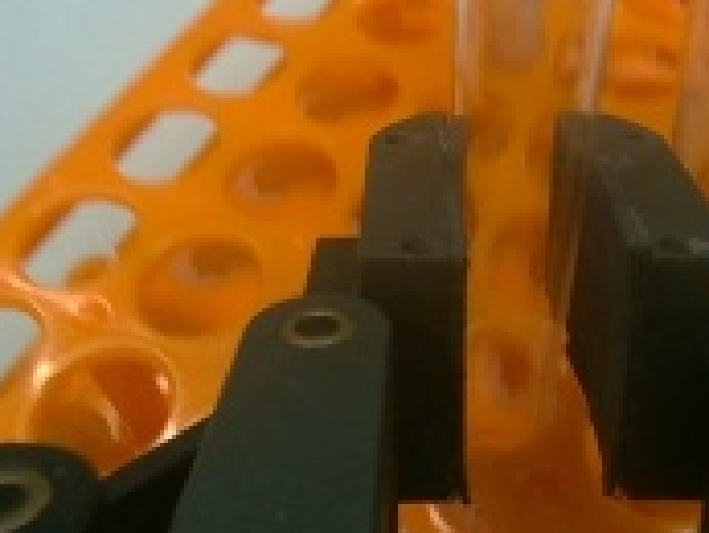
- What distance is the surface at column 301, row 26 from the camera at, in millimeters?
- 166 millimeters
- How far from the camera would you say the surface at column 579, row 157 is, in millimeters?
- 81 millimeters
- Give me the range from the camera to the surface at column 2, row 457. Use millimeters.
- 67 millimeters
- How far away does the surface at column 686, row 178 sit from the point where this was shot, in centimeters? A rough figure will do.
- 8 centimeters
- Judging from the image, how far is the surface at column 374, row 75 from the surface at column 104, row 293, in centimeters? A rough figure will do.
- 6 centimeters
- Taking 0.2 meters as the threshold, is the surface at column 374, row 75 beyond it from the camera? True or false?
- false
